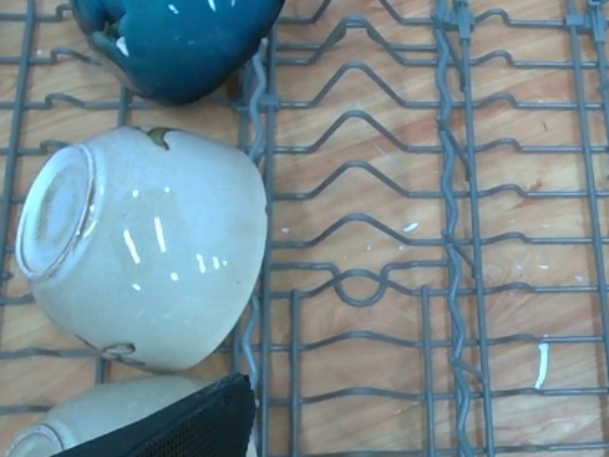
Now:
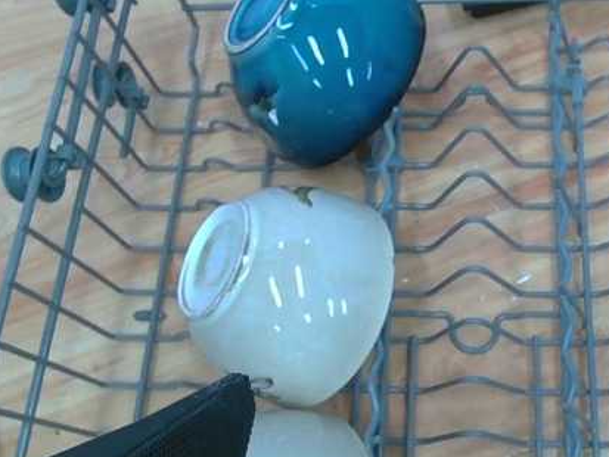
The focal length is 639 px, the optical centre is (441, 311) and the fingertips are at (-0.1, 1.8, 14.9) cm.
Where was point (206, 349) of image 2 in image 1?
[53, 313]
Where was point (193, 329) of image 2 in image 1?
[37, 291]
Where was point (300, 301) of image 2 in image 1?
[161, 257]
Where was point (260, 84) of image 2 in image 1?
[103, 7]
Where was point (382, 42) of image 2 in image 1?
out of view
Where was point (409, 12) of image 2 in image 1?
out of view
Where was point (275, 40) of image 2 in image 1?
out of view
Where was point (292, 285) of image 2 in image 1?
[151, 239]
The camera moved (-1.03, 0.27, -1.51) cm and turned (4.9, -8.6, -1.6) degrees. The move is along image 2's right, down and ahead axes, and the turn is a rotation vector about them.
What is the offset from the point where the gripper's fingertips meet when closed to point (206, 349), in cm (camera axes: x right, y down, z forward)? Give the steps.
Same point in image 1: (53, 313)
Lens distortion: small, but there's too little parallax to triangulate reliably
Depth by eye ≈ 29.4 cm
Right of the camera = (x - centre x) * depth / focal length = (206 - 441) * 29.4 / 639 = -10.8 cm
Down from the camera = (y - centre y) * depth / focal length = (349 - 311) * 29.4 / 639 = 1.7 cm
From the fingertips = (right, down, depth) - fingertips = (-10.8, 1.7, 29.4) - (-0.1, 1.8, 14.9) = (-10.7, -0.1, 14.5) cm
Would the fingertips close on that exact spot? no
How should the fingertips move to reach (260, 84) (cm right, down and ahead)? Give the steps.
Same point in image 1: (103, 7)
Lens distortion: small, but there's too little parallax to triangulate reliably
Depth by eye ≈ 33.3 cm
Right of the camera = (x - centre x) * depth / focal length = (260 - 441) * 33.3 / 639 = -9.4 cm
Down from the camera = (y - centre y) * depth / focal length = (84 - 311) * 33.3 / 639 = -11.8 cm
From the fingertips = (right, down, depth) - fingertips = (-9.4, -11.8, 33.3) - (-0.1, 1.8, 14.9) = (-9.3, -13.6, 18.4) cm
Would the fingertips close on that exact spot? no
